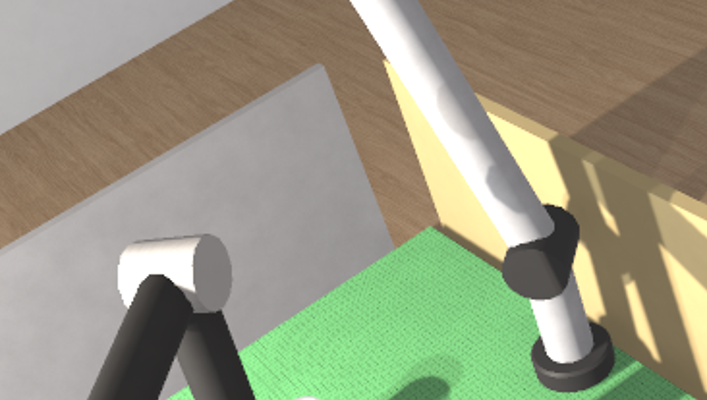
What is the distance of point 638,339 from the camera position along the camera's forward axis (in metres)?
1.61

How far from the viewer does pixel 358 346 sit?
1792mm

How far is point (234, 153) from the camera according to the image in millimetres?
2005

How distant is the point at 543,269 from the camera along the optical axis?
1.47 metres

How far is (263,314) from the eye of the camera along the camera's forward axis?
213.7 centimetres
